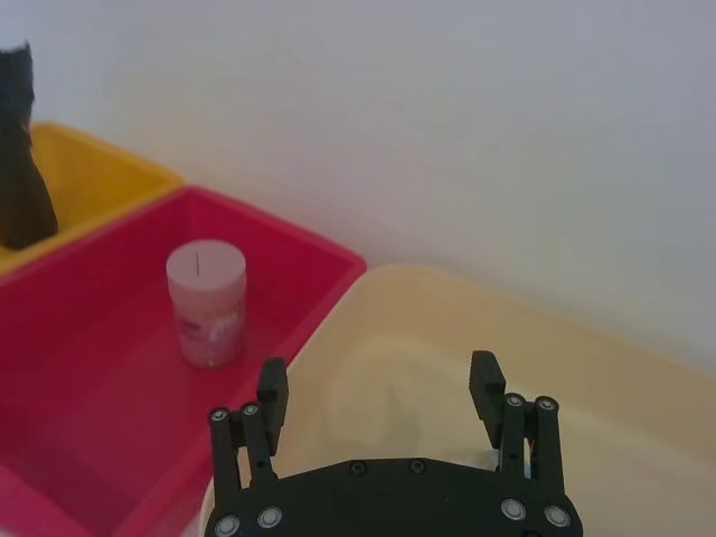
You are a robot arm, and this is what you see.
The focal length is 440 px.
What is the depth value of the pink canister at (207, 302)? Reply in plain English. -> Close to 10.9 inches.
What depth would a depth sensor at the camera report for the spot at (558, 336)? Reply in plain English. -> 12.8 inches from the camera.
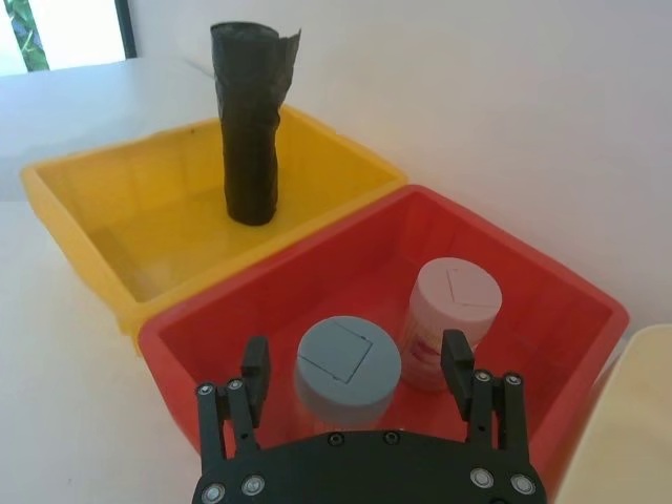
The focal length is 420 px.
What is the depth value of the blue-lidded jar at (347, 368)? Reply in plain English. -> Close to 7.5 inches.
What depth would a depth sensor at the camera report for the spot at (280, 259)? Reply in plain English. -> 10.2 inches from the camera.
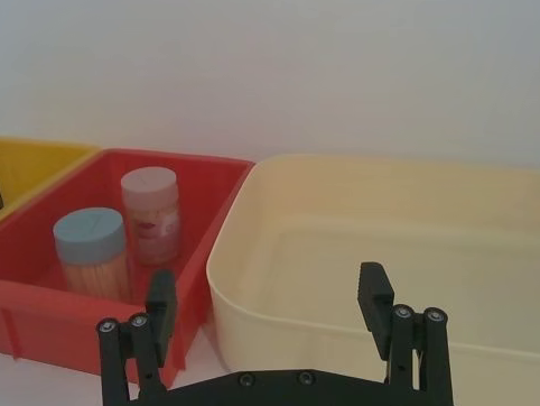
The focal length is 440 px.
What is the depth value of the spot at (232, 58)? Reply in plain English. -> Close to 19.5 inches.
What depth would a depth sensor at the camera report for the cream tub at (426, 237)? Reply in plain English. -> 18.5 inches from the camera.
